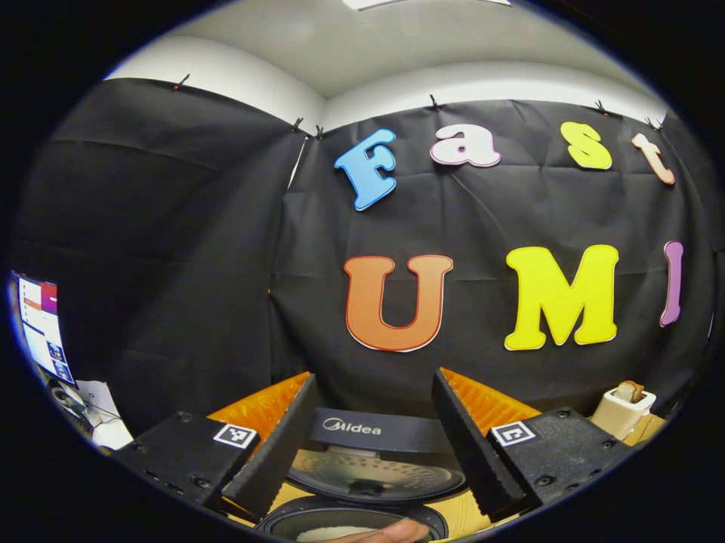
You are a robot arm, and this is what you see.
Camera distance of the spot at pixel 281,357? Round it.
~0.72 metres.
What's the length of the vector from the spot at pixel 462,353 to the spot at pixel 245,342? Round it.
~0.64 metres.
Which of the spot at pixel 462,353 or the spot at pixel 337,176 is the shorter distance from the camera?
The spot at pixel 462,353.
